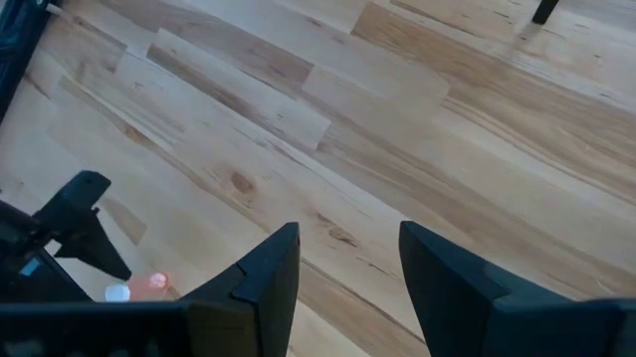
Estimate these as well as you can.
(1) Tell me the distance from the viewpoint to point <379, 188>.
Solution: ~31.2 centimetres
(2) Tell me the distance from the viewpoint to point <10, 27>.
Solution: ~49.4 centimetres
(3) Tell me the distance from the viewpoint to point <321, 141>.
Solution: ~33.6 centimetres
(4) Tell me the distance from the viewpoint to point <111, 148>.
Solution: ~43.6 centimetres
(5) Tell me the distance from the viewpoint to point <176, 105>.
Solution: ~40.3 centimetres
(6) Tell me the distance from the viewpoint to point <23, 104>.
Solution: ~50.5 centimetres
